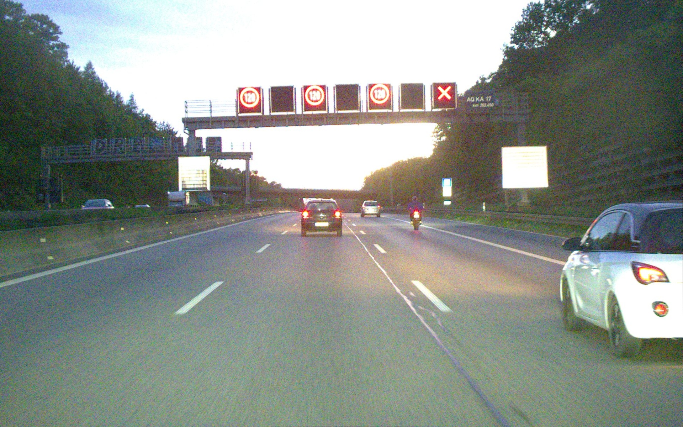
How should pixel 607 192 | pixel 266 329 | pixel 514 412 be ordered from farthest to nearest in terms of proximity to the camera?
1. pixel 607 192
2. pixel 266 329
3. pixel 514 412

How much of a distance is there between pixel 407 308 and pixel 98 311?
421 cm

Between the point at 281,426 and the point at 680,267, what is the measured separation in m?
3.81

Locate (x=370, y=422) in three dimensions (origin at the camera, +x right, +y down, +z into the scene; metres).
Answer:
(0.21, 1.44, 8.31)

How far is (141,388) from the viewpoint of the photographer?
9.79m

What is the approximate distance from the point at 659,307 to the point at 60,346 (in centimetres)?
611

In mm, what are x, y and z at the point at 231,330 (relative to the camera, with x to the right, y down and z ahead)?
(-1236, 1384, 13965)

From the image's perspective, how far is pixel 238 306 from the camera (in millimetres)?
16995

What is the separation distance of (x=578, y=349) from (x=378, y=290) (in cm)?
793

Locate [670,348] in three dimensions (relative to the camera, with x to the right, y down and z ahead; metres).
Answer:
(2.66, 1.11, 9.77)

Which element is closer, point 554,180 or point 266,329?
point 266,329

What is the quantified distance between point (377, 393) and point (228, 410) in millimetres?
1431

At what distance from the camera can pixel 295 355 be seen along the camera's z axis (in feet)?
39.4

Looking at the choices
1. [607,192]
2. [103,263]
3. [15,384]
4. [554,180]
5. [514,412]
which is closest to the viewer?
[514,412]

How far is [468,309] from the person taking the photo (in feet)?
54.6

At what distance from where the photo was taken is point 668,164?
54.1 m

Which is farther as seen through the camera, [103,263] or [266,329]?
[103,263]

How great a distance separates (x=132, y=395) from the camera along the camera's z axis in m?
9.48

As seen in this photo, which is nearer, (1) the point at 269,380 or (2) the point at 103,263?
(1) the point at 269,380

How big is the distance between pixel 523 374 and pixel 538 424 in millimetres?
2313

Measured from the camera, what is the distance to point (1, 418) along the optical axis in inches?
332

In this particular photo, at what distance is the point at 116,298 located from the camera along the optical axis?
18.5 meters

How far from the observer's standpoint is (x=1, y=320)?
597 inches
